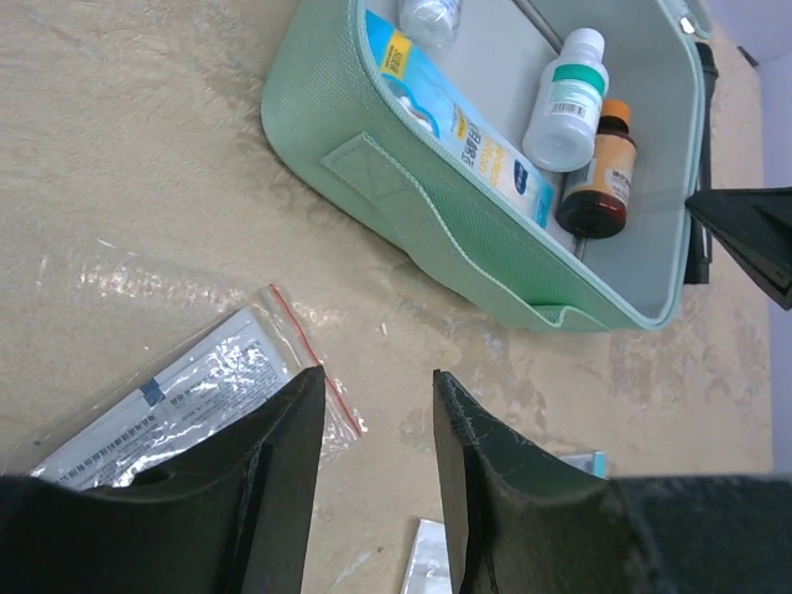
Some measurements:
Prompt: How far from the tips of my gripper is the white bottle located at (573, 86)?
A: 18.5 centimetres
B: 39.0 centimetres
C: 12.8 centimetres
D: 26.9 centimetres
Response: D: 26.9 centimetres

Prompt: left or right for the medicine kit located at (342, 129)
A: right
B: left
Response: B: left

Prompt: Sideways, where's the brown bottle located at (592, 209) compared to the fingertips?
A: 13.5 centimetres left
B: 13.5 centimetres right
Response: B: 13.5 centimetres right

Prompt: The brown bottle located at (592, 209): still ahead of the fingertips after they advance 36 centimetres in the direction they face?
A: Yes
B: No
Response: B: No

